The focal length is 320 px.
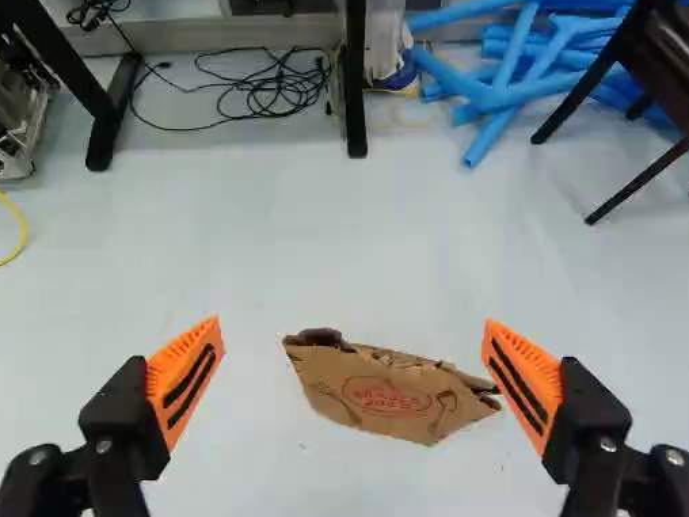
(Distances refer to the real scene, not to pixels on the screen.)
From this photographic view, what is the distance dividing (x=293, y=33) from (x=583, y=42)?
1098mm

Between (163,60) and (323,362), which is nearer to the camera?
(323,362)

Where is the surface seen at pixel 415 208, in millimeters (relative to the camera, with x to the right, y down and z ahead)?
(229, -160, 1033)

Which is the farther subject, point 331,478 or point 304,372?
point 331,478

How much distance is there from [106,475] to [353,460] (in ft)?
2.57

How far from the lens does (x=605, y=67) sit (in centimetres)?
83.5

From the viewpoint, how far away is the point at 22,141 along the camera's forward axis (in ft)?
3.39

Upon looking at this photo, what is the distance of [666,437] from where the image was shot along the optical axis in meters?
0.77

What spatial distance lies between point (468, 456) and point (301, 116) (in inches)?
46.30

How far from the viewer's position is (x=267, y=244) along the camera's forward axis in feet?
3.22

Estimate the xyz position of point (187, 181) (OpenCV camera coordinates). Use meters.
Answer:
(-0.514, -0.254, 1.077)

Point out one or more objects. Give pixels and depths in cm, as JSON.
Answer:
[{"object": "pale floor", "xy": [232, 219], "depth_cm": 101.9}]

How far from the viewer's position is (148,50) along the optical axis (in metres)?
1.33

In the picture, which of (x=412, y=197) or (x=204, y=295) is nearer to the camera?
(x=204, y=295)

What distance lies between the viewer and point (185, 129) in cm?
117.0

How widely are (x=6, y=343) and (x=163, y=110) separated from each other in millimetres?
882

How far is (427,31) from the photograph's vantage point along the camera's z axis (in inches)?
50.69

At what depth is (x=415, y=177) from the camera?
1082 mm
